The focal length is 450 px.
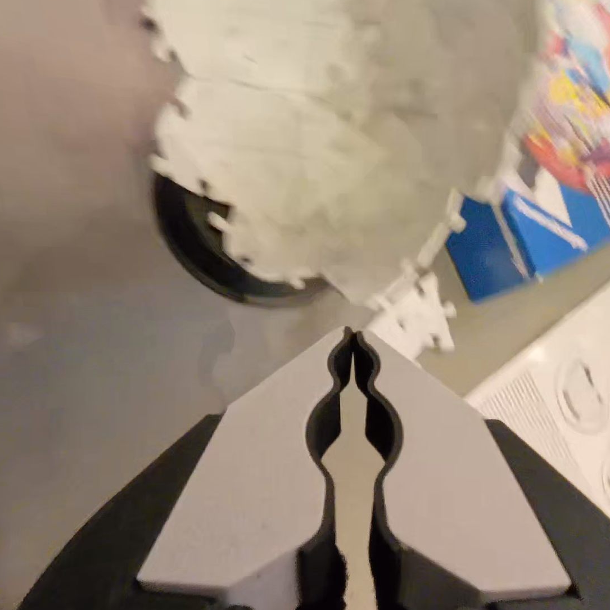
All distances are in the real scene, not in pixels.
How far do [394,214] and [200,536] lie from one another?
0.141 m

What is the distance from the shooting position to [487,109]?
5.97 inches

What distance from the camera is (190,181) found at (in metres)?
0.188

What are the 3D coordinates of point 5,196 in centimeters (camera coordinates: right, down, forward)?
(-10.4, -3.5, 18.3)

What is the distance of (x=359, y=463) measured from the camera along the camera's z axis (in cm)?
19.7

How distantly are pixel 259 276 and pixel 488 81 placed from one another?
102mm

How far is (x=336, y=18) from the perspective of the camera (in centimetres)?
18.5

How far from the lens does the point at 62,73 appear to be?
20.3 cm

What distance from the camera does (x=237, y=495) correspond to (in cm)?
7.5

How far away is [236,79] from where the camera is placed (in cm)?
19.3

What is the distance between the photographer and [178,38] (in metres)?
0.178

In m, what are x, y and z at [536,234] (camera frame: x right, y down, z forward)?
(0.107, -0.030, 0.206)

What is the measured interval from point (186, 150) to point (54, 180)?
50 millimetres

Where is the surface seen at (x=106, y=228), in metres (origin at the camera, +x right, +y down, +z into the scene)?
(-0.074, -0.026, 0.191)

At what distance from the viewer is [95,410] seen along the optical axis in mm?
171
